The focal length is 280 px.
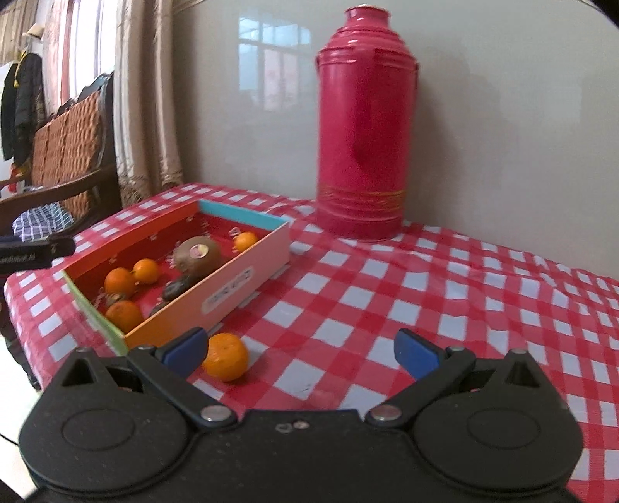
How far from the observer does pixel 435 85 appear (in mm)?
387

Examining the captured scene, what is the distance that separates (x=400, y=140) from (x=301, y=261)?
0.726 ft

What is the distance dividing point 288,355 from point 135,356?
0.595 ft

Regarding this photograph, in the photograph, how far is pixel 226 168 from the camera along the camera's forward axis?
0.69 m

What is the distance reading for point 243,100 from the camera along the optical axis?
0.58m

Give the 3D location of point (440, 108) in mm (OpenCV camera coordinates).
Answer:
(237, -265, 403)

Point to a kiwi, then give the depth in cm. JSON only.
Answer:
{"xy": [196, 254], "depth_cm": 31.5}

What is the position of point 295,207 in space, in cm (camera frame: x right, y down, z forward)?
(-1.2, -10.1, 52.4)

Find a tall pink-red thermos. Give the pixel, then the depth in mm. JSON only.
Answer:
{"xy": [366, 128], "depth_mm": 335}

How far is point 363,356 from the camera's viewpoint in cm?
24.4

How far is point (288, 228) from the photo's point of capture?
349 mm

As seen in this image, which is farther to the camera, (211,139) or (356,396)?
(211,139)

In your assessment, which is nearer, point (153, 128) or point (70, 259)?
point (70, 259)

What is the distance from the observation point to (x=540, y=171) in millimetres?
351

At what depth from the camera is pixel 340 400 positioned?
205mm

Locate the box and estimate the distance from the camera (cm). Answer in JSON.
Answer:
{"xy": [248, 279], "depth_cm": 30.1}

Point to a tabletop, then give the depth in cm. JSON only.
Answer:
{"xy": [445, 294], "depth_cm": 31.3}

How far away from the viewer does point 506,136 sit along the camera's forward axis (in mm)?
362

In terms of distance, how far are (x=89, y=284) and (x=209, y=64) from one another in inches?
23.86

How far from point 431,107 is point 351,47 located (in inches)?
7.79

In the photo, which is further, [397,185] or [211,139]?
[211,139]
